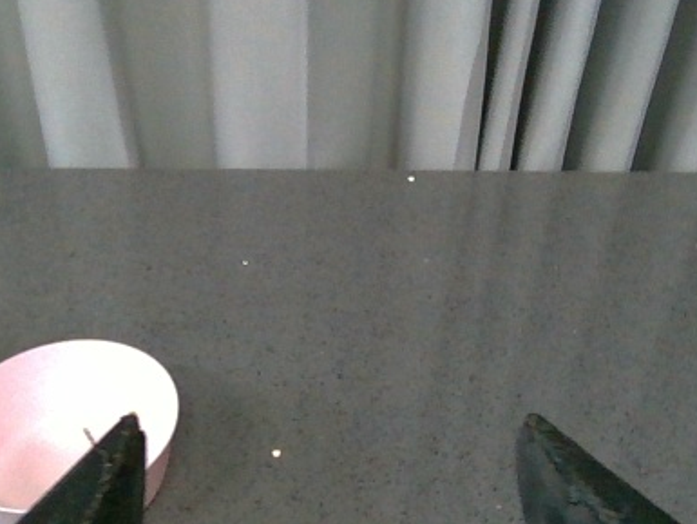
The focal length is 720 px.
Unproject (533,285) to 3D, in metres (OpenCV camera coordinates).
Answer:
(0.139, 0.018, 0.568)

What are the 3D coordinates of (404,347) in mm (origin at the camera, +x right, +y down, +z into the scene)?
(37, 57, 492)

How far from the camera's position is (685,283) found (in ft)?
1.900

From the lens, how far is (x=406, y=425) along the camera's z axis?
1.409ft

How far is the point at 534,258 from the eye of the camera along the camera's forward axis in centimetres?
60.3

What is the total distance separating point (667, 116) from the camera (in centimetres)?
72.4

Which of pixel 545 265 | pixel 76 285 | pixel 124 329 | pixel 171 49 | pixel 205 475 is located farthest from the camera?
pixel 171 49

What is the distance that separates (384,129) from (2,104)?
1.265 feet

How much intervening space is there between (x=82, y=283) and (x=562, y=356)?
34.9 cm

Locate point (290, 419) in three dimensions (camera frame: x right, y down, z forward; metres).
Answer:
(-0.035, 0.094, 0.427)

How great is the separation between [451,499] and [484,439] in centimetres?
5.1

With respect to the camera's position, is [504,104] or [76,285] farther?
[504,104]

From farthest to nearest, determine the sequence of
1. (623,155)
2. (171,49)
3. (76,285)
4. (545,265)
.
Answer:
(623,155)
(171,49)
(545,265)
(76,285)

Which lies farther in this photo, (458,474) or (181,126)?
(181,126)

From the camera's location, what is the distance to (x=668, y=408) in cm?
45.7

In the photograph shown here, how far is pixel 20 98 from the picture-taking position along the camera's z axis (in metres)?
0.691

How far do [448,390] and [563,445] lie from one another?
369 mm

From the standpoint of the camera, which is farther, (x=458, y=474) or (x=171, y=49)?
(x=171, y=49)

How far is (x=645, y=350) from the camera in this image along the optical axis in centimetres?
50.5

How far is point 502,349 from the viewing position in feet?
1.630

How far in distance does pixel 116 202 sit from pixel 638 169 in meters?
0.519

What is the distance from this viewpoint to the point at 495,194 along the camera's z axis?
70.0 centimetres

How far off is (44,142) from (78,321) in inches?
11.71
